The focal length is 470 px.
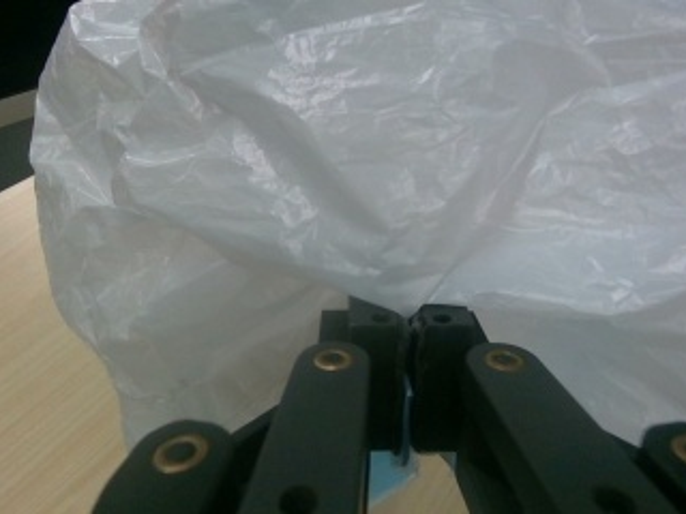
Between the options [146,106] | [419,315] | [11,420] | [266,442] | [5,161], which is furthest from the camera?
[5,161]

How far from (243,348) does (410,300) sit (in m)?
0.05

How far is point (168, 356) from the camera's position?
0.431ft

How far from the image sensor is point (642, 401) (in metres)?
0.11

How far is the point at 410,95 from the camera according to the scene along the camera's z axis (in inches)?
4.16

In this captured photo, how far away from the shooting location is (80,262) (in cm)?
12.6

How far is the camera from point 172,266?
12.0cm

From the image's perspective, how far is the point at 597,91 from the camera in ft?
0.35

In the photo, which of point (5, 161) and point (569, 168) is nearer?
point (569, 168)

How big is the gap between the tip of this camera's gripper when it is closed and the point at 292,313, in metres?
0.03

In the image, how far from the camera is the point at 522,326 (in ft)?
0.36

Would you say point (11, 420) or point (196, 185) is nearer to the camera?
point (196, 185)

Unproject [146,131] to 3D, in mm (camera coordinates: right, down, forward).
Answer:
(-47, -30, 111)

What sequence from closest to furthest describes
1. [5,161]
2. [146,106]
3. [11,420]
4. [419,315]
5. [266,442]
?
[266,442] → [419,315] → [146,106] → [11,420] → [5,161]

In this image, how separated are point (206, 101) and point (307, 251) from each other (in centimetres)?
4.3

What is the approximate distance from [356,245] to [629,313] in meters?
0.06

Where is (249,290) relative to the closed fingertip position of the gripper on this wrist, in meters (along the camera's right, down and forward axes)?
(-0.034, 0.001, 0.005)

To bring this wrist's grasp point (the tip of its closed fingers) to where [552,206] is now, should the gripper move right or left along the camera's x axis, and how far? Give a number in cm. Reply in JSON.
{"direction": "right", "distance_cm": 3.8}

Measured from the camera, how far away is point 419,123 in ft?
0.34

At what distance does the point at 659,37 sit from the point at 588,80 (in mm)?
18

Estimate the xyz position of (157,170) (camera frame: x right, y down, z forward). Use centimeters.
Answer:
(-4.3, -2.0, 10.8)

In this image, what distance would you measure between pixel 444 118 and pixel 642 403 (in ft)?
0.27

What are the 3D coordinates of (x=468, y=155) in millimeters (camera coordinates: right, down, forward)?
(28, -23, 103)

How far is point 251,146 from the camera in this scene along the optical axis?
0.11 meters

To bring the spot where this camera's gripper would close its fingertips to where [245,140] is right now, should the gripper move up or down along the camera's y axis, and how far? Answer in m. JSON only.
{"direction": "up", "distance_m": 0.035}

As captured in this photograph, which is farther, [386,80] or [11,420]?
[11,420]

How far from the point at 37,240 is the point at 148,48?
1.255 feet
